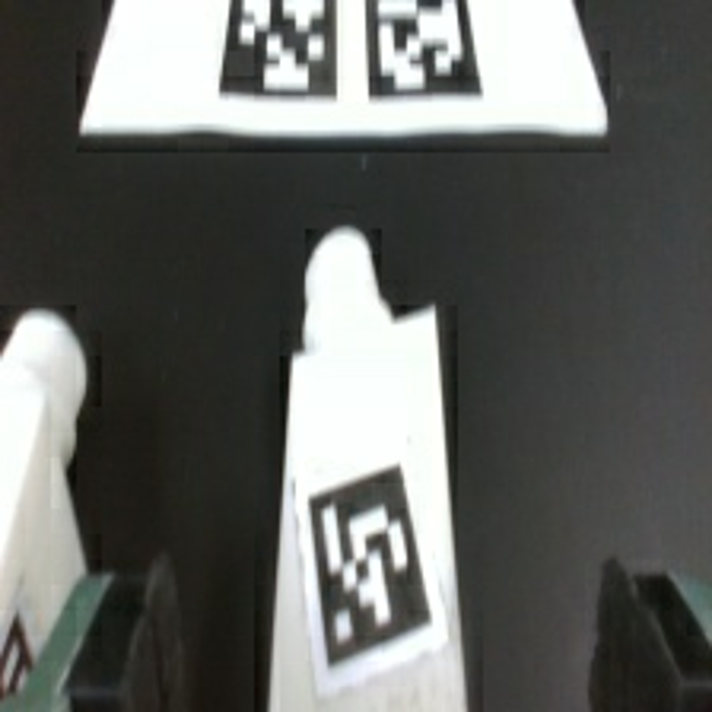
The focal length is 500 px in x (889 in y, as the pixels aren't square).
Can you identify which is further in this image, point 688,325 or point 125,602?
point 688,325

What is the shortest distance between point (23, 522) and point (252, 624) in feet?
0.171

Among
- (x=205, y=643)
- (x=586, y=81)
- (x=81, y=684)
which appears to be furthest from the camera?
(x=586, y=81)

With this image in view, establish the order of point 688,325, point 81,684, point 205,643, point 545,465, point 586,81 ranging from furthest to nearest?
point 586,81, point 688,325, point 545,465, point 205,643, point 81,684

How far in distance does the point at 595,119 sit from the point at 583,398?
8.5cm

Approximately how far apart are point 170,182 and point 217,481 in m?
0.078

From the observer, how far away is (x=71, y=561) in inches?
4.74

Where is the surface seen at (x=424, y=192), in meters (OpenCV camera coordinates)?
(0.024, -0.034, 0.189)

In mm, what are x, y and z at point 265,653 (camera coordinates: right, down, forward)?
(-24, 42, 125)

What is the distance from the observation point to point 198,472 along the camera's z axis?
14.3 cm

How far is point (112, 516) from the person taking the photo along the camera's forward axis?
5.42 inches

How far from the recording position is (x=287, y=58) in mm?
217

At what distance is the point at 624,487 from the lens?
0.476 feet

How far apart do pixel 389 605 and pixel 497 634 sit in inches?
1.94

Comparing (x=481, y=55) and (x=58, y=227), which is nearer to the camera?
(x=58, y=227)

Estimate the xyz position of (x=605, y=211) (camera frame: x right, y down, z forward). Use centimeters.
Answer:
(9.1, -2.9, 18.8)

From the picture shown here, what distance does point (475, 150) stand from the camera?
19.9 centimetres

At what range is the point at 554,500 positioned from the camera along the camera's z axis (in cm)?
14.3

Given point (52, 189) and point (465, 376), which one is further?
point (52, 189)

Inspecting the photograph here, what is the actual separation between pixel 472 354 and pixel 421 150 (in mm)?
59

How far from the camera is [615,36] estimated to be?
0.230 m

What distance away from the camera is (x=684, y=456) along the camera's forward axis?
15.0cm

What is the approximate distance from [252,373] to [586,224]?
0.124m
